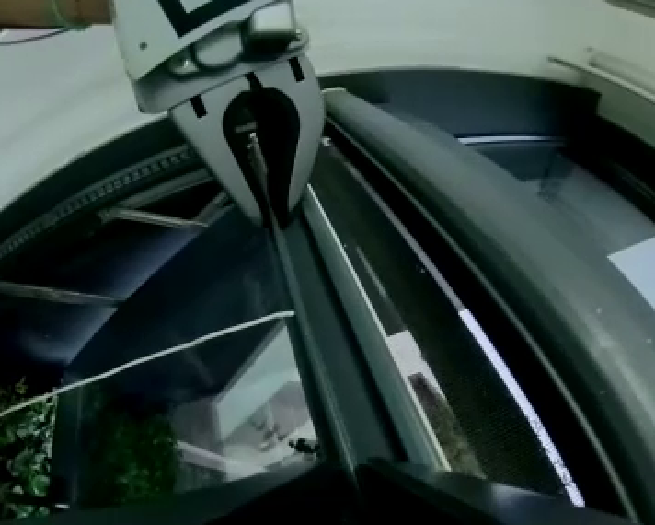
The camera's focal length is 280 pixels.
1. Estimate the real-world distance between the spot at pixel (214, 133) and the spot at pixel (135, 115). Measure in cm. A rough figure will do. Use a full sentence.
The distance separating the spot at pixel (214, 133) and the spot at pixel (135, 115) is roughly 34 centimeters.
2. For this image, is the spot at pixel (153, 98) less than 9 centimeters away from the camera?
no
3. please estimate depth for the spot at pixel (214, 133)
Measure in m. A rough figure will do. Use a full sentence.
In this image, the depth of the spot at pixel (214, 133) is roughly 0.16 meters.
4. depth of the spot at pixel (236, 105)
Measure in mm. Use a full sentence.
The spot at pixel (236, 105) lies at roughly 167 millimeters from the camera.
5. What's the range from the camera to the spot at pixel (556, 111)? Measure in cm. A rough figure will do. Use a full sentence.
From where the picture was taken, the spot at pixel (556, 111) is about 54 centimeters away.
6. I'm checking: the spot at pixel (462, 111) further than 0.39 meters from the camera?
yes
